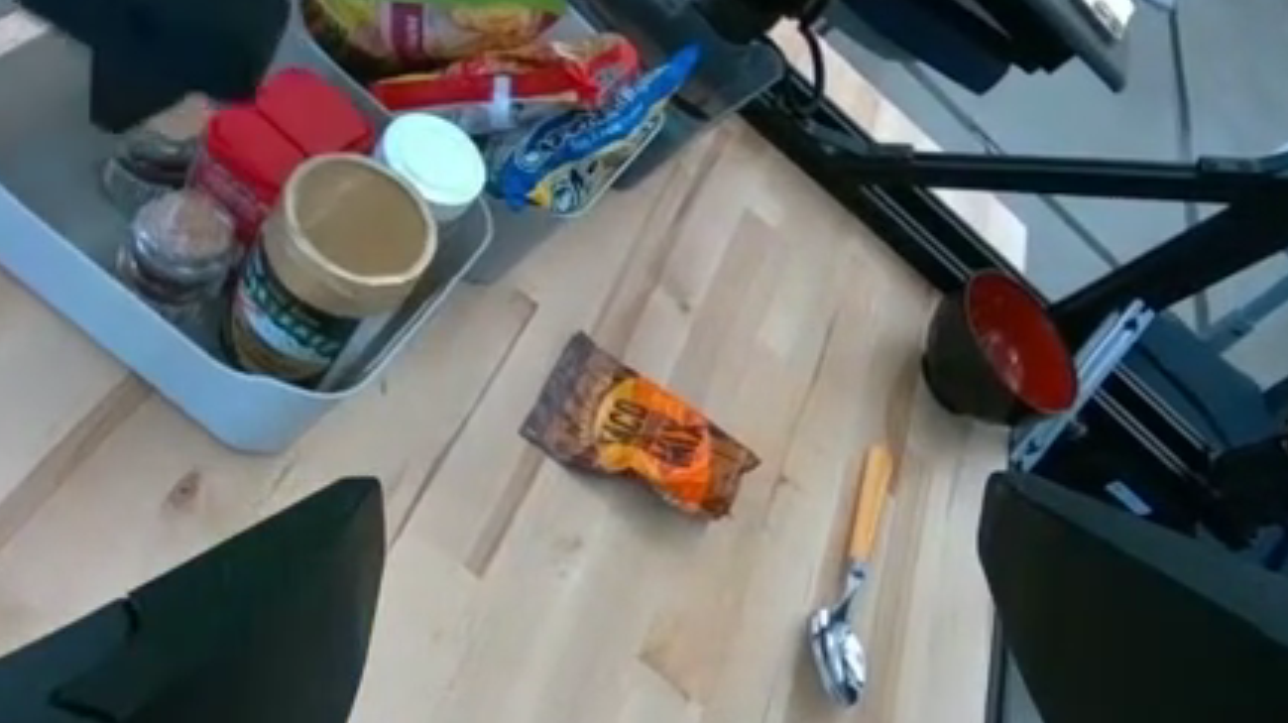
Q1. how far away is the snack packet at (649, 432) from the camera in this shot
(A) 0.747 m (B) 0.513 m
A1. B

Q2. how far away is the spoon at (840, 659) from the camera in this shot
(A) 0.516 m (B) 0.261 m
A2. A

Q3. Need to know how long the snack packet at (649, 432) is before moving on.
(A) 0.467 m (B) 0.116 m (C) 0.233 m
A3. B

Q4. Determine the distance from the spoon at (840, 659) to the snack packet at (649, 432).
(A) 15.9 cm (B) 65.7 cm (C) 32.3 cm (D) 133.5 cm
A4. A

